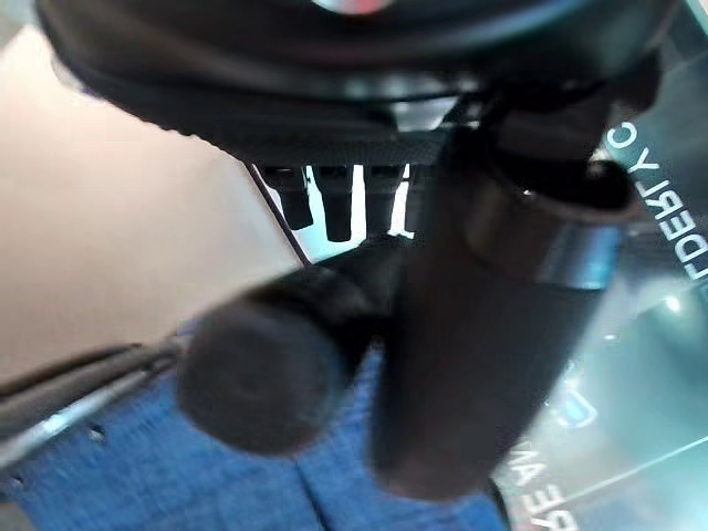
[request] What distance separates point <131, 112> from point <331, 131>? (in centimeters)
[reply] I'd say 3.6 centimeters.
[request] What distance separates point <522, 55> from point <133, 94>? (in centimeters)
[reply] I'd say 6.2 centimeters.
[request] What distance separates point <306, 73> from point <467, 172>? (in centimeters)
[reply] I'd say 2.9 centimeters.
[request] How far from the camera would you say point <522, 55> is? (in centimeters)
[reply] Close to 4.7 centimeters.
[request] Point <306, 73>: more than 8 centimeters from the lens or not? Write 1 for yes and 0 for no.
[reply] 0
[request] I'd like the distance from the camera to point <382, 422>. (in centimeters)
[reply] Estimated at 7.5 centimeters.
